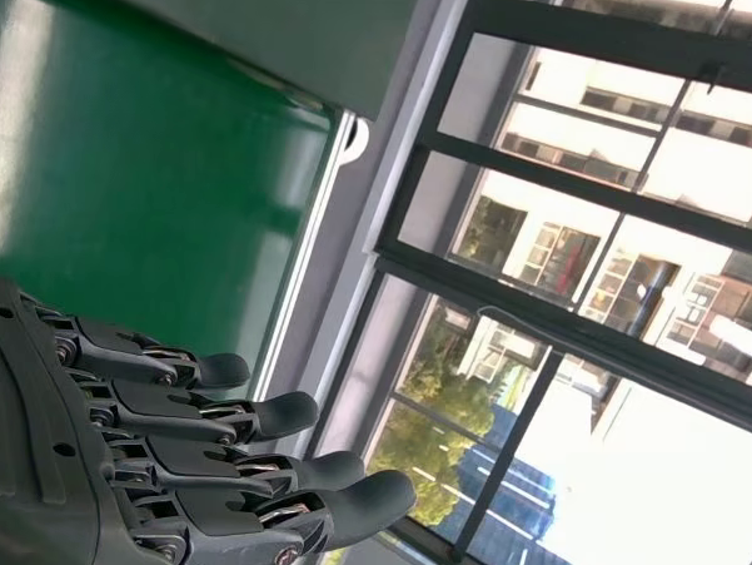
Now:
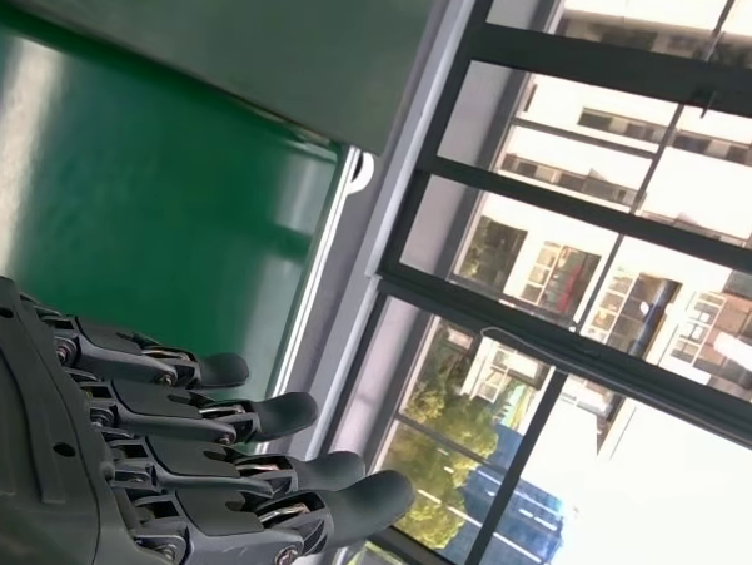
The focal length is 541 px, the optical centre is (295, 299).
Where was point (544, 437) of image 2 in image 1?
[539, 417]
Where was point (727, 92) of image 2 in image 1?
[735, 67]
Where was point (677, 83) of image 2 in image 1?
[684, 57]
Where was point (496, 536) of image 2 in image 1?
[489, 513]
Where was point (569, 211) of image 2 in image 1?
[571, 189]
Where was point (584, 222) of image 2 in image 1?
[586, 201]
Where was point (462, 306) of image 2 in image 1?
[460, 285]
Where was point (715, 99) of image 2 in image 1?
[722, 74]
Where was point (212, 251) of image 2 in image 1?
[199, 221]
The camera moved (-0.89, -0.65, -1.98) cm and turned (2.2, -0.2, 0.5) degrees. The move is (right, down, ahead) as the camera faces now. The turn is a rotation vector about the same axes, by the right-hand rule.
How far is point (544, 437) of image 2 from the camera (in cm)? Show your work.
Match in image 1: (539, 417)
Lens distortion: small
With the camera's turn undone = (539, 417) rotated by (-2.2, 0.2, -0.5) degrees = (545, 437)
Disparity in x = 545 − 544 = 1 px, too small to triangulate
Depth ≈ 264.2 cm
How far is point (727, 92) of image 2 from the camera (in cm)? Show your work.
Match in image 1: (735, 67)
Lens distortion: small
With the camera's turn undone = (735, 67) rotated by (-2.2, 0.2, -0.5) degrees = (729, 87)
Disparity in y = 87 − 92 = -5 px, too small to triangulate
Depth ≈ 201.1 cm
